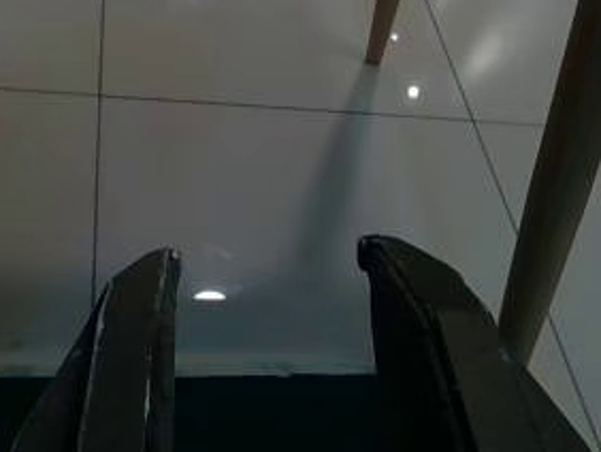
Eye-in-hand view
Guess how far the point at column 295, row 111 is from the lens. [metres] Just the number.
1.23
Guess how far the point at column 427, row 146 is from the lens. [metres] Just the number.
1.25
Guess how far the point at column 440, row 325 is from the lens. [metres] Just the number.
0.09
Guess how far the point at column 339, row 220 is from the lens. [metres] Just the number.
1.13
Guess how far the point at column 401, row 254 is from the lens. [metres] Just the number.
0.10
